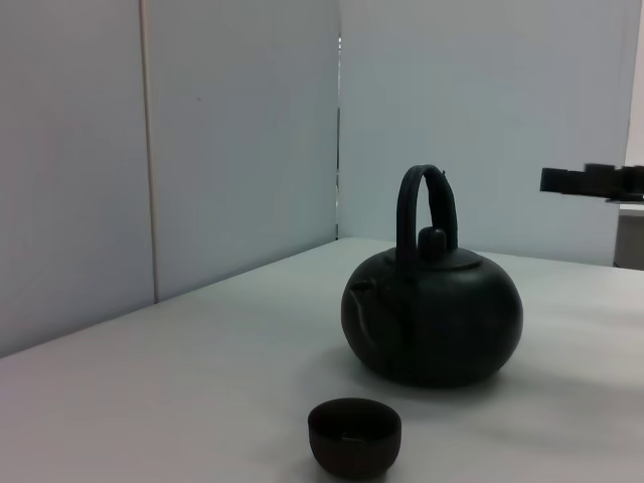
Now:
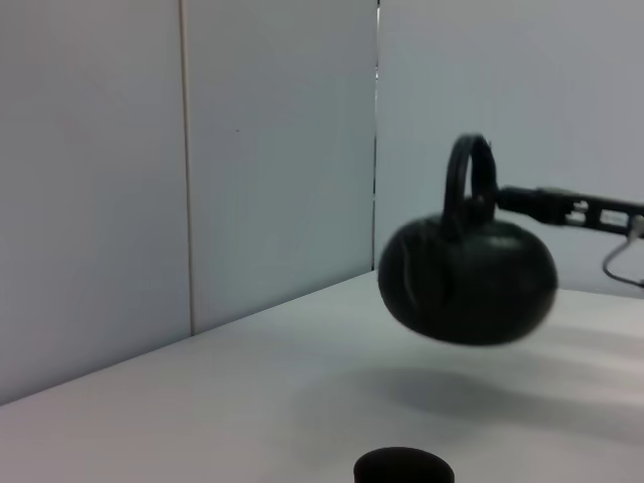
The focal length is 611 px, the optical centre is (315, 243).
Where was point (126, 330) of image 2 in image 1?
[88, 298]
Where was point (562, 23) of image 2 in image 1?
out of view
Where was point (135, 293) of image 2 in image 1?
[97, 261]
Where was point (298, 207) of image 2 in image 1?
[261, 178]
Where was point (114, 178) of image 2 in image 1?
[73, 146]
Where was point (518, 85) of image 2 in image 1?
[477, 57]
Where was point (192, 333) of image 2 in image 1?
[156, 300]
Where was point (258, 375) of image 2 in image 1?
[220, 340]
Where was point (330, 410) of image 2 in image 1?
[289, 369]
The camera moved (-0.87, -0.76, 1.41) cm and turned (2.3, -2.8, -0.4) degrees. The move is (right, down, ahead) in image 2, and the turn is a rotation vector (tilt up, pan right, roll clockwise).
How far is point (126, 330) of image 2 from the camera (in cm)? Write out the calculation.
Match in image 1: (88, 298)
Lens distortion: small
With the camera's turn undone = (88, 298) rotated by (-2.3, 2.8, 0.4) degrees = (120, 320)
Parallax in y = 320 − 330 = -10 px
Pixels from centre = 320 − 243 = 77 px
Depth = (focal length × move down − pixels from centre × move ahead) / parallax = (611 × (-0.76) − 77 × 1.41) / (-10) = (-464.36 − 108.57) / (-10) = -572.93 / (-10) = 57.3 cm
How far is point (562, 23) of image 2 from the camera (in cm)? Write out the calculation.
Match in image 1: out of view, so can't triangulate
Depth ≈ 79.8 cm
